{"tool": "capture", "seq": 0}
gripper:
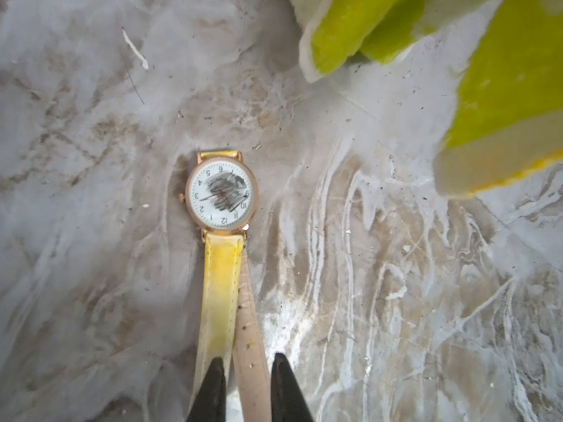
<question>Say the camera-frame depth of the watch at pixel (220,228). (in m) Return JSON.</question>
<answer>{"answer_m": 0.117}</answer>
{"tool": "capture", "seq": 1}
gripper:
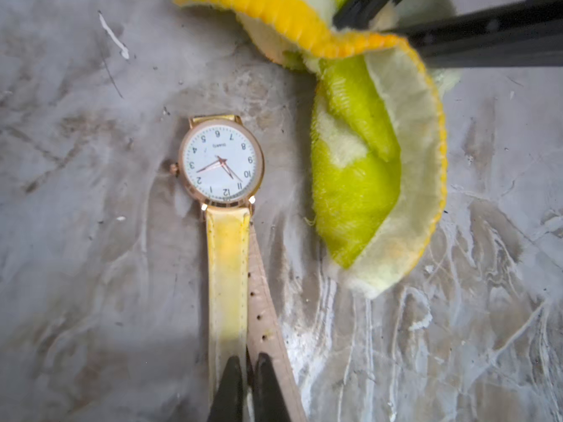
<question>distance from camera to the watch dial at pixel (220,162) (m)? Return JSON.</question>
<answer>{"answer_m": 0.095}</answer>
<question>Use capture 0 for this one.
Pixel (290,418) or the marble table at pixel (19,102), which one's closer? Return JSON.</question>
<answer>{"answer": "pixel (290,418)"}</answer>
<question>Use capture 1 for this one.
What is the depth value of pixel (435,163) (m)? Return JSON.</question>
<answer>{"answer_m": 0.099}</answer>
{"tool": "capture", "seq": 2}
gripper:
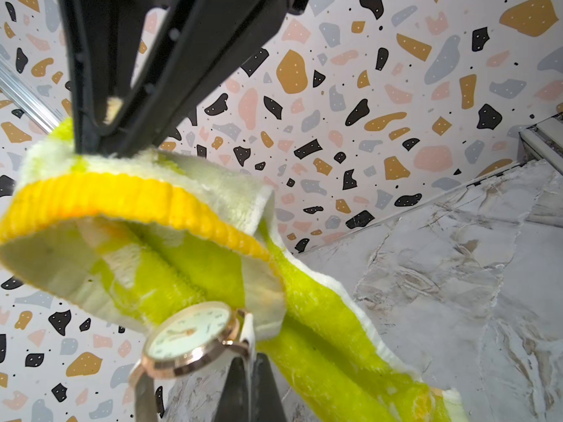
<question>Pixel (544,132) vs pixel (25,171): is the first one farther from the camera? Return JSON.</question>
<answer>{"answer": true}</answer>
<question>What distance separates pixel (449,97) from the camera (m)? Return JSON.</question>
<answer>{"answer_m": 0.501}</answer>
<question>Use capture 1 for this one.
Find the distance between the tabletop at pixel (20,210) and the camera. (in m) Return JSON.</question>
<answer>{"answer_m": 0.074}</answer>
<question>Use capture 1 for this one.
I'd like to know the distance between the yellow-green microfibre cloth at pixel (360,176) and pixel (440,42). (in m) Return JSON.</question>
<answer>{"answer_m": 0.043}</answer>
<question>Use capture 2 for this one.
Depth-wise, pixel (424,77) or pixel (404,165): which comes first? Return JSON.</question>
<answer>{"answer": "pixel (424,77)"}</answer>
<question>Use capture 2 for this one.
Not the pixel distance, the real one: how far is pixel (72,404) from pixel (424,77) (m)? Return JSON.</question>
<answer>{"answer_m": 0.798}</answer>
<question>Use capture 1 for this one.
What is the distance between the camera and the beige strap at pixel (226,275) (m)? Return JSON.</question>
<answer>{"answer_m": 0.094}</answer>
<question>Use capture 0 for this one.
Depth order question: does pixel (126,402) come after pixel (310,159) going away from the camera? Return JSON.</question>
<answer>{"answer": false}</answer>
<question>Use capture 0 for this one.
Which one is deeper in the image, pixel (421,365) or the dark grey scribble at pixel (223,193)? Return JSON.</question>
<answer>{"answer": "pixel (421,365)"}</answer>
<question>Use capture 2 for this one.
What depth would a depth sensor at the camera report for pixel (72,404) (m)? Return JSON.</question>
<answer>{"answer_m": 0.459}</answer>
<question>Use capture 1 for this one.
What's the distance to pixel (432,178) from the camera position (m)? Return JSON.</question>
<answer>{"answer_m": 0.100}</answer>
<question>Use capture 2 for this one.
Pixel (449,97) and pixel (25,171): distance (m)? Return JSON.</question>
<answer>{"answer_m": 0.571}</answer>
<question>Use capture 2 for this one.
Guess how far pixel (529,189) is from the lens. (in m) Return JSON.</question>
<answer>{"answer_m": 0.440}</answer>
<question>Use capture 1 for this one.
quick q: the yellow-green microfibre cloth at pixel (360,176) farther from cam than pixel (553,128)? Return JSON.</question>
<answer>{"answer": false}</answer>
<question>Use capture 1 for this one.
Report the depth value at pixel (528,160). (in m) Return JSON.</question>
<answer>{"answer_m": 0.202}</answer>
